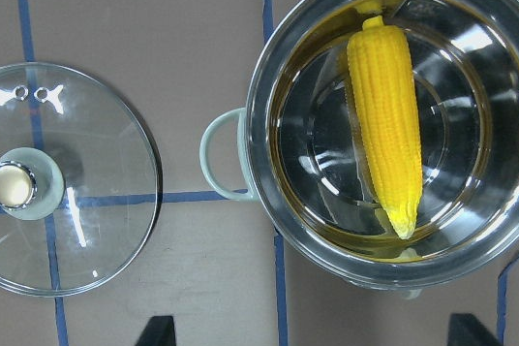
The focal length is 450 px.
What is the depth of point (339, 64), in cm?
41.0
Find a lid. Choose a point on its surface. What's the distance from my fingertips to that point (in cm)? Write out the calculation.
Where the fingertips would meet: at (310, 327), depth ≈ 15.9 cm
Lid: at (60, 174), depth ≈ 42.9 cm
Ahead = object depth - fingertip depth = 42.9 - 15.9 = 27.0 cm
Right of the fingertips ≈ -21.8 cm
Down from the fingertips ≈ -7.9 cm
Distance = √(ahead² + right² + down²) = √(27.0² + (-21.8)² + (-7.9)²) = 35.6 cm
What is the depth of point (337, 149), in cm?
43.6
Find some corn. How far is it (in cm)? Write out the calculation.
Pixel: (379, 53)
Edge pixels: (371, 19), (410, 236)
Apparent size = √((410 - 371)² + (236 - 19)²) = 220 px
Actual size ≈ 18.6 cm
Depth = focal length × actual size / apparent size = 450 × 18.6 / 220 = 38.0 cm
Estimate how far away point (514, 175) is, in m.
0.358
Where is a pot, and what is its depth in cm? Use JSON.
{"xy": [493, 103], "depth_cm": 38.3}
